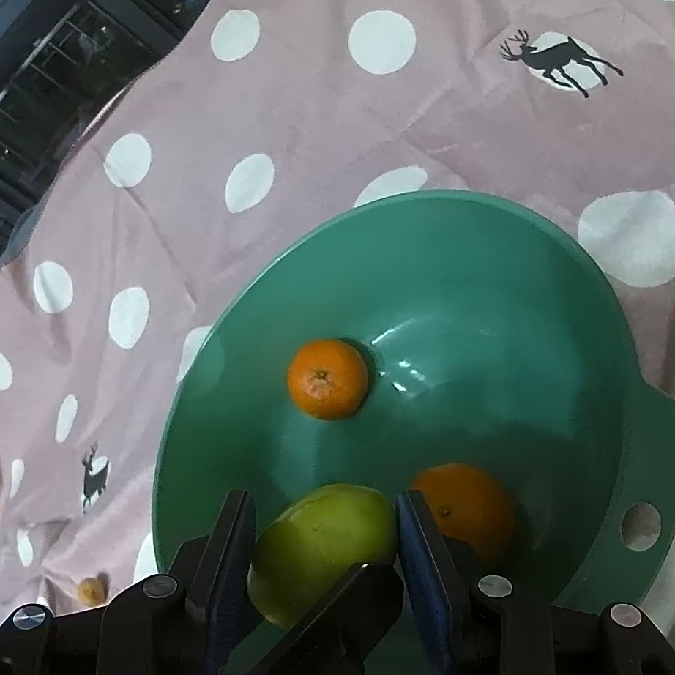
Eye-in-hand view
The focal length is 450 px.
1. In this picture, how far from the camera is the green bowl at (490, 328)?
19.5 cm
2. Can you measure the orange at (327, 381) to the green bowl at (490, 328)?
8.4 cm
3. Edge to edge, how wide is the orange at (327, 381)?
4.2 cm
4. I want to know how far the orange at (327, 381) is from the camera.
22.6 cm
